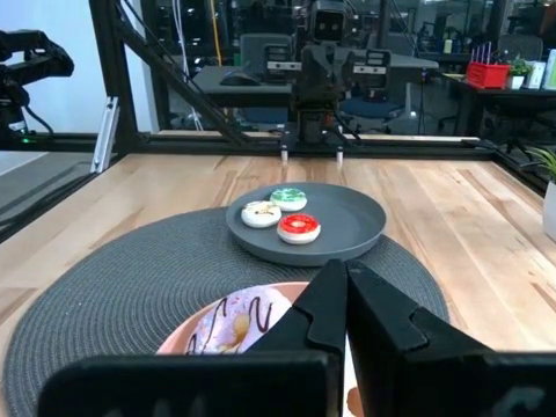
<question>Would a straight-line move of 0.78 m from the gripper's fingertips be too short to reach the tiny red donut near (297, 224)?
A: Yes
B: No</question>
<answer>B</answer>
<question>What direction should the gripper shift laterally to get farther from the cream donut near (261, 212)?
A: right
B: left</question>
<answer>A</answer>
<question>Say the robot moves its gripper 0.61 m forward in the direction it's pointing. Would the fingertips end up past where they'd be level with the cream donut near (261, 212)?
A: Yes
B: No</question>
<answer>A</answer>
